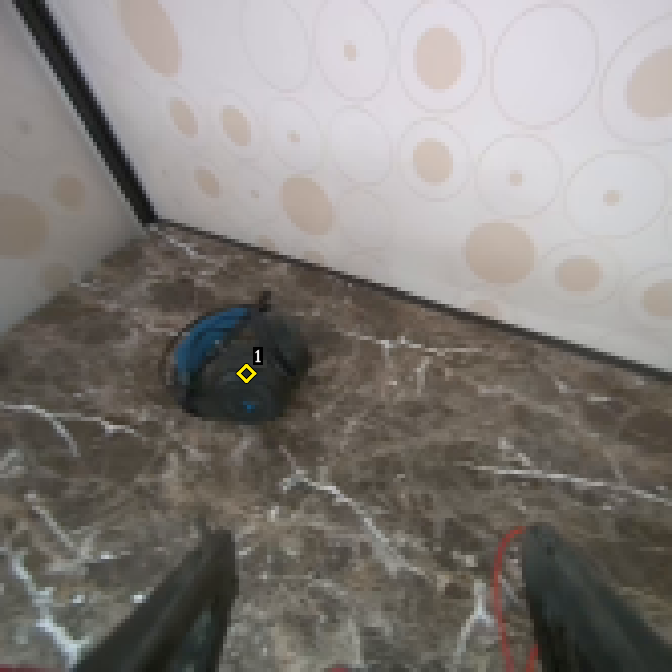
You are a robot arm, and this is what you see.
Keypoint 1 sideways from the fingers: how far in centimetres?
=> left by 15.4 cm
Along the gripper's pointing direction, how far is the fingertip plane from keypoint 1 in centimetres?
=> approx. 31.3 cm
